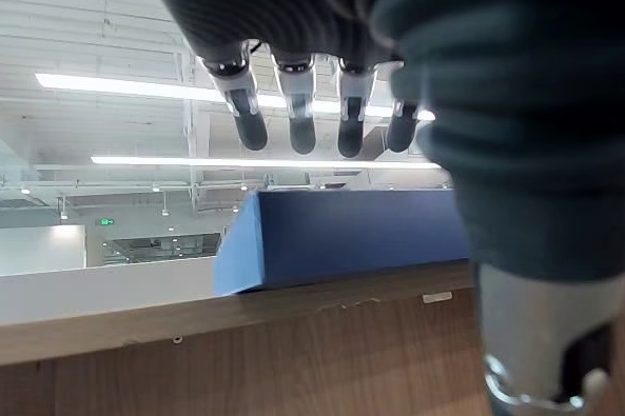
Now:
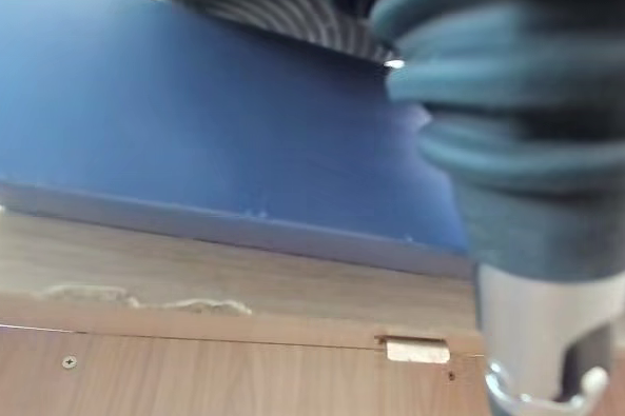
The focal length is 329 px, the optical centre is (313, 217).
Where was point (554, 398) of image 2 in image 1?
on the gripper
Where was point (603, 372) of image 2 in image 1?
on the gripper
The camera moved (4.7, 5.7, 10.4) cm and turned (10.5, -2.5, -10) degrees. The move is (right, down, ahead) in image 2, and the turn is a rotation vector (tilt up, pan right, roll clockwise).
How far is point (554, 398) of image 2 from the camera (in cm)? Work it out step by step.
In image 1: it moves with the camera, so can't triangulate
Depth by eye ≈ 6.9 cm
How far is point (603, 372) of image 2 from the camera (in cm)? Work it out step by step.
In image 1: it moves with the camera, so can't triangulate
Depth by eye ≈ 6.6 cm
